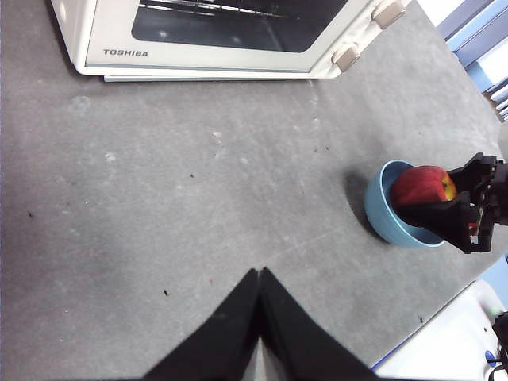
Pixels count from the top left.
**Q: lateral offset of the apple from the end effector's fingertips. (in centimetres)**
right 19.3

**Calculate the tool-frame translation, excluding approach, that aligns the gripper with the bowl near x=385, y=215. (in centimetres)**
right 14.7 and down 10.6

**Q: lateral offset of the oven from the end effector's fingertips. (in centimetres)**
left 4.9

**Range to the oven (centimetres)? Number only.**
37.2

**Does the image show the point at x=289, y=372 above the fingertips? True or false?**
False.

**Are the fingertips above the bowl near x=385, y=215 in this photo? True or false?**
False.

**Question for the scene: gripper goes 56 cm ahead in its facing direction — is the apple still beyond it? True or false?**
False.

